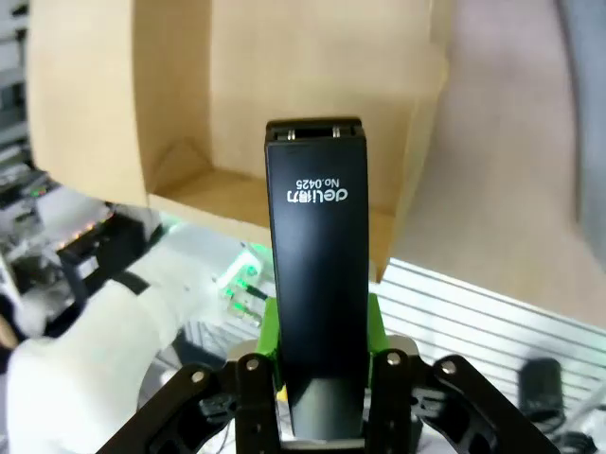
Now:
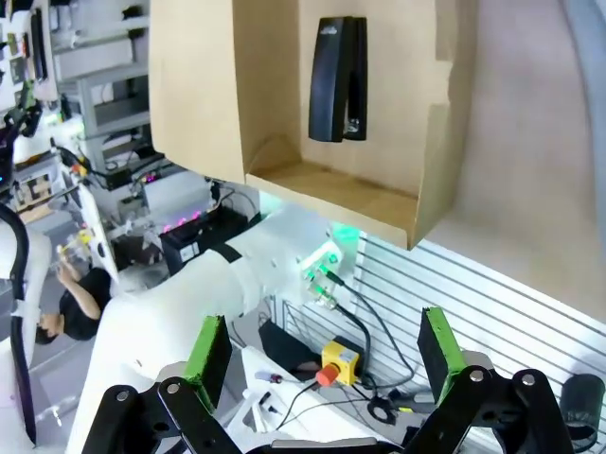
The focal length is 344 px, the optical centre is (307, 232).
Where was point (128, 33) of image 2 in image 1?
[16, 34]
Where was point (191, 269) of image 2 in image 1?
[97, 309]
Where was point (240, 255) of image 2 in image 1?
[147, 284]
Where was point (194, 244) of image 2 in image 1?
[92, 258]
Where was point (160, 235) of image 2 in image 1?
[58, 252]
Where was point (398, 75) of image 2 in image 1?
[340, 59]
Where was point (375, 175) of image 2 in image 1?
hidden
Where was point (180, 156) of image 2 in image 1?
[65, 175]
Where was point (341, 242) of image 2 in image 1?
[258, 251]
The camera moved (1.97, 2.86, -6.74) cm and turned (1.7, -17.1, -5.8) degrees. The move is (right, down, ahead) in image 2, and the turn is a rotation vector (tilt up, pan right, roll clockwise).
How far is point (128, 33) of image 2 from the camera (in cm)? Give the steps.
Match in image 1: (16, 34)
Lens distortion: too large to triangulate
Estimated depth: about 214.3 cm
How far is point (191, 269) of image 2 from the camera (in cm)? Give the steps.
Match in image 1: (97, 309)
Lens distortion: too large to triangulate
Estimated depth: about 46.2 cm
